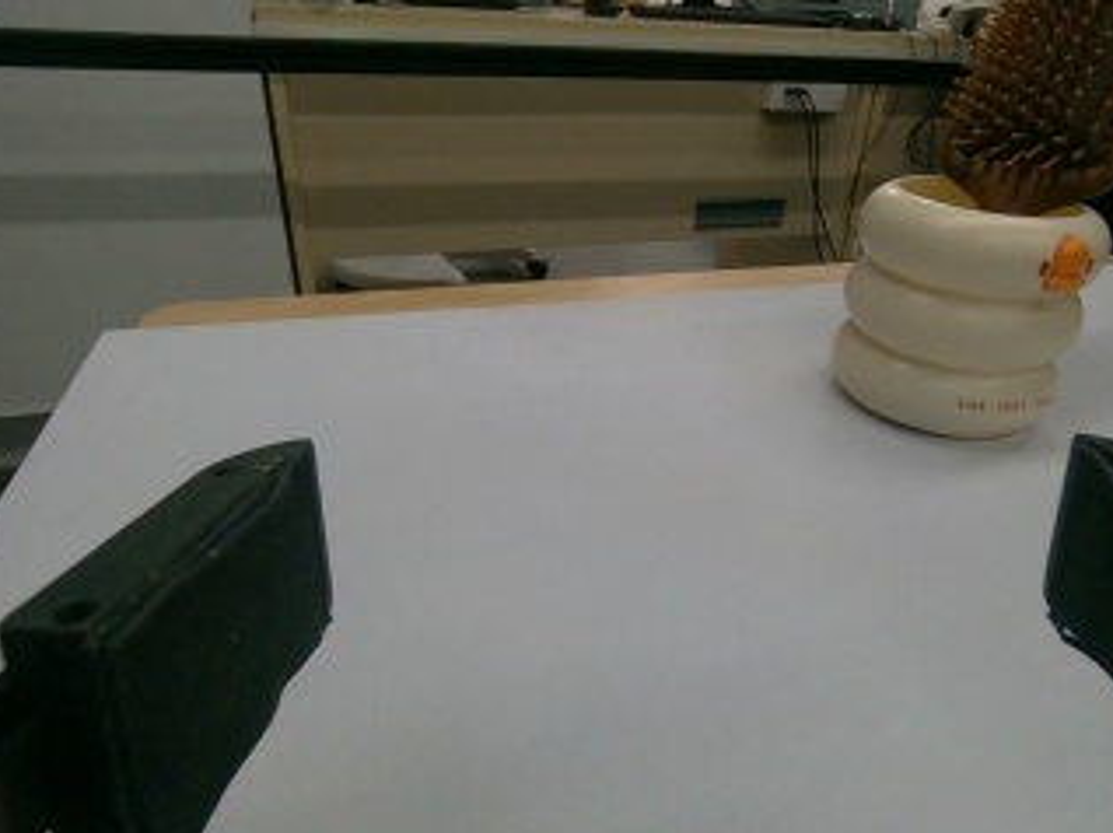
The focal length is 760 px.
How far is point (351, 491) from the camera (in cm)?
27.9
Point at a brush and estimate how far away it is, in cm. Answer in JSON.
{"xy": [1055, 99], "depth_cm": 31.4}
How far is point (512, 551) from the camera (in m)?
0.26
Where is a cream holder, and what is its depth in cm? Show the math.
Pixel: (967, 274)
Edge pixels: (940, 433), (988, 215)
Size in the image = sqrt((988 - 940)^2 + (433 - 215)^2) = 223 px
True size ≈ 9.3 cm
Depth = focal length * true size / size in the image = 760 * 9.3 / 223 = 31.7 cm
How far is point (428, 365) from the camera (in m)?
0.38
